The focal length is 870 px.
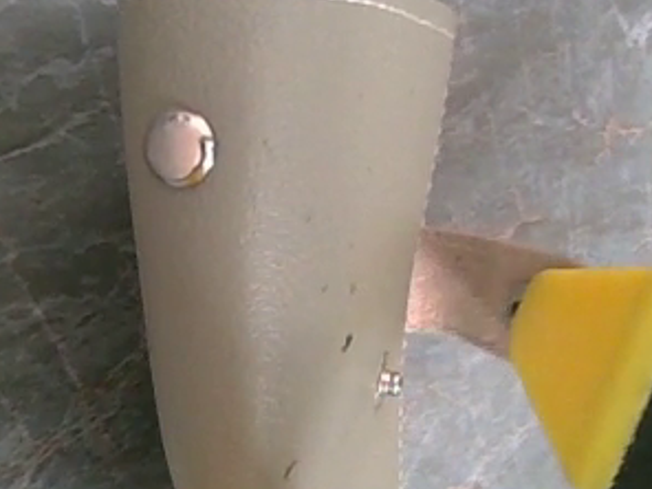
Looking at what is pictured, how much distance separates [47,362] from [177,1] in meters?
0.060

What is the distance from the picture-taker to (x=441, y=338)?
7.35 inches

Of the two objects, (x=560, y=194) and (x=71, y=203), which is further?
(x=560, y=194)

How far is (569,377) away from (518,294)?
0.078ft

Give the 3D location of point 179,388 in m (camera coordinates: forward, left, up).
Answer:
(0.085, 0.015, -0.014)

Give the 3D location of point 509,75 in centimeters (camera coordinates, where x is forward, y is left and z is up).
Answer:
(19.5, -3.9, 3.6)

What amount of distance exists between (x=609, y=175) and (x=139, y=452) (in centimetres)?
15.5

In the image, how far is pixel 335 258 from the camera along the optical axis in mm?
88

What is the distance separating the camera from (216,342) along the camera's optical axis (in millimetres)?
82

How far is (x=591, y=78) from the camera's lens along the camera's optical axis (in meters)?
0.223

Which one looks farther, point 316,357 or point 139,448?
point 139,448

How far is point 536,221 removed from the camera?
0.211 m

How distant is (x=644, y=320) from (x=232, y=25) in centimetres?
7.1

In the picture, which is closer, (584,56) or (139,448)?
(139,448)

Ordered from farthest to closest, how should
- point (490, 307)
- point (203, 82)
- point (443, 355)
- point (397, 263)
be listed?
point (443, 355) → point (490, 307) → point (397, 263) → point (203, 82)

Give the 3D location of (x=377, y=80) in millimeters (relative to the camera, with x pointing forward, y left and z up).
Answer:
(87, -5, 16)

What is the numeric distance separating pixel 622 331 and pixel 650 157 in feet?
0.482

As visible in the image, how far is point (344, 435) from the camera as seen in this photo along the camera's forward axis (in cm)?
10.0

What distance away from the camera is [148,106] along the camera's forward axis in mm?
79

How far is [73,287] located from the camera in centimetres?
11.7

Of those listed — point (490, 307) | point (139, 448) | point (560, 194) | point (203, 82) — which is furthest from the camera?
point (560, 194)

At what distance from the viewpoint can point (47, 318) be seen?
115 millimetres
